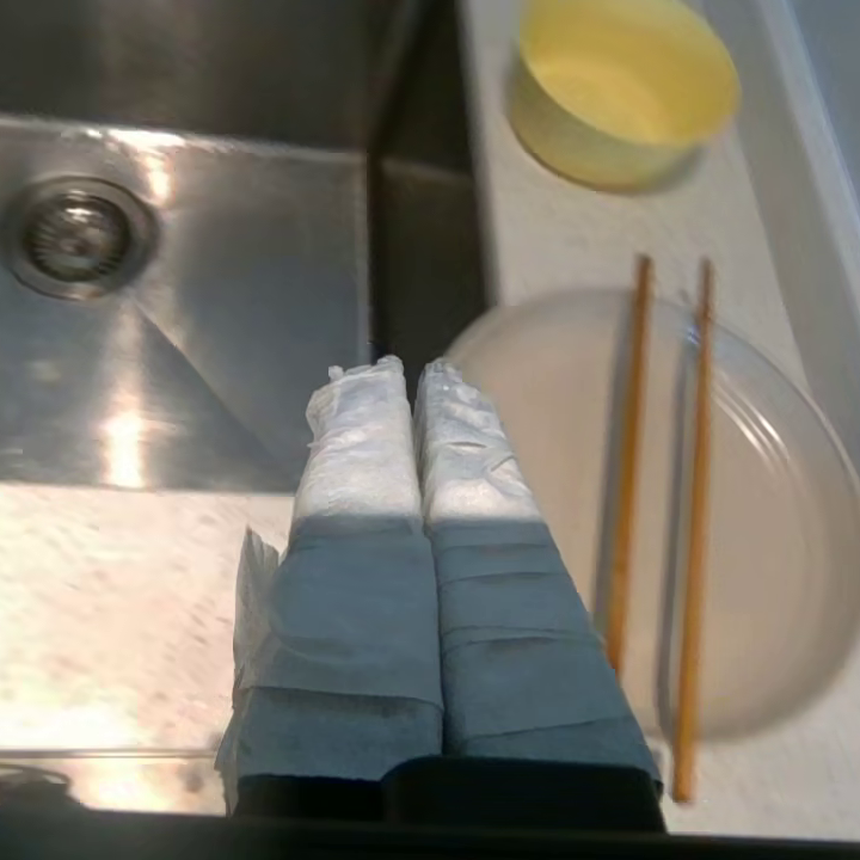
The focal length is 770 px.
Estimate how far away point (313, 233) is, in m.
0.638
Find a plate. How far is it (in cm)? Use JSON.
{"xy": [782, 527], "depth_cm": 34.0}
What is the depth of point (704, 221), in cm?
41.8
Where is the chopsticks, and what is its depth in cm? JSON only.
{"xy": [630, 497], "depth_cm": 32.9}
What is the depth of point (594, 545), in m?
0.337
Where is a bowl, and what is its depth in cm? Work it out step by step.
Location: (615, 88)
Edge pixels: (508, 96), (741, 96)
Apparent size = 741 - 508 = 233 px
Actual size: about 12.9 cm
Distance = focal length * actual size / apparent size = 770 * 12.9 / 233 = 42.6 cm
